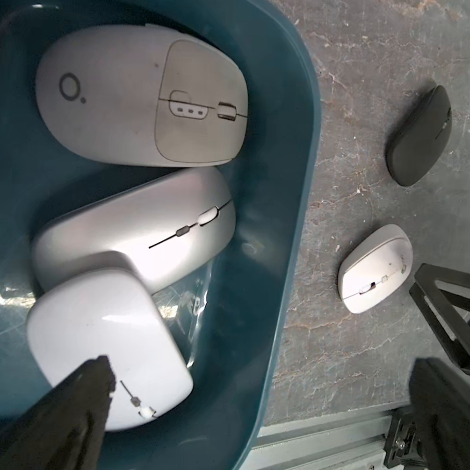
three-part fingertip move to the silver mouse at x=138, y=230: Left: 0.060 m, up: 0.003 m, forward: 0.076 m.
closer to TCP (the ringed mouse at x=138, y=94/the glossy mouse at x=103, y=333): The glossy mouse.
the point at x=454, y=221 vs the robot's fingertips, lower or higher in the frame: Higher.
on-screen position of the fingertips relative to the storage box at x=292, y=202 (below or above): Below.
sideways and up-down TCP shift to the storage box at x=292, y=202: Right: 0.021 m, up: 0.008 m.
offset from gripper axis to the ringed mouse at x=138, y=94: Left: 0.053 m, up: 0.065 m.
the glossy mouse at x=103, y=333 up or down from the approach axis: Down.
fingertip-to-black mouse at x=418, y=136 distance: 0.287 m.
